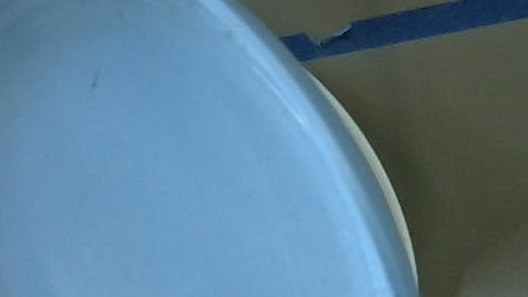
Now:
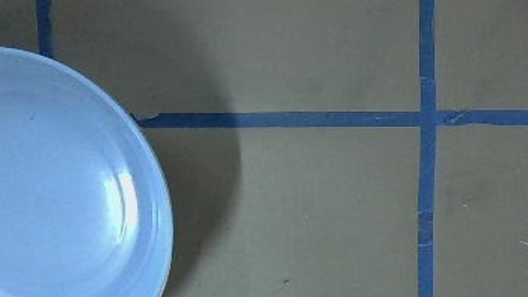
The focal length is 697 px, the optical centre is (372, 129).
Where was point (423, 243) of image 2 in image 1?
out of view
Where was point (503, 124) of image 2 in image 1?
out of view
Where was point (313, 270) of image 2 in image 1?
out of view
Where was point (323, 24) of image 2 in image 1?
out of view
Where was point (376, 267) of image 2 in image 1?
out of view
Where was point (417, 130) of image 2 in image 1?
out of view
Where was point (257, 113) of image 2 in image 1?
out of view
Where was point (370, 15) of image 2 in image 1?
out of view
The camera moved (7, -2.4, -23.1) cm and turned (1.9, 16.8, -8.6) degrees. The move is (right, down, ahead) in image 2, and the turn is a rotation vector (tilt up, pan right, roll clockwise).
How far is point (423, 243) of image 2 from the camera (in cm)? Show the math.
Match in image 1: out of view, so can't triangulate
Depth by eye ≈ 46.5 cm
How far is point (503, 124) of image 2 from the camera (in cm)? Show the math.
Match in image 1: out of view, so can't triangulate
Depth by eye ≈ 45.1 cm
